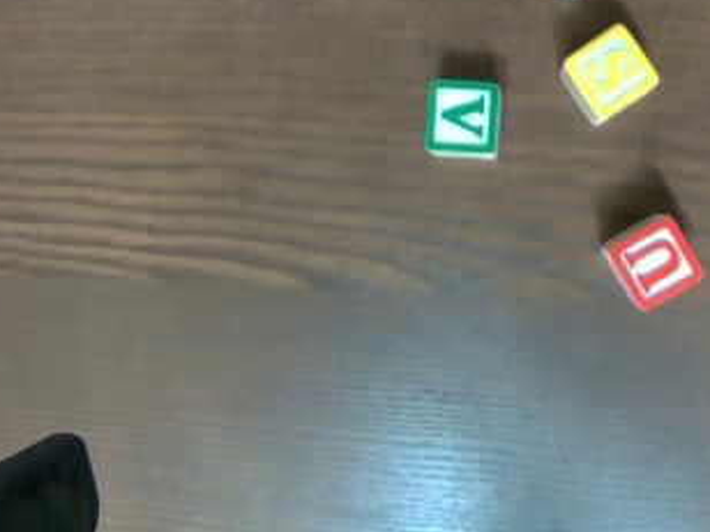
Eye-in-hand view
Operator: From the camera's view, to catch the yellow-faced cube seen at x=609, y=74 before it topples sideways into the green block seen at x=466, y=102, put the support on its left or right side?
a: left
b: right
Robot: a
Operator: If this photo were flipped vertically, top to bottom, would the yellow-faced cube seen at x=609, y=74 be on the left or right side of the green block seen at x=466, y=102?
a: right
b: left
Robot: a
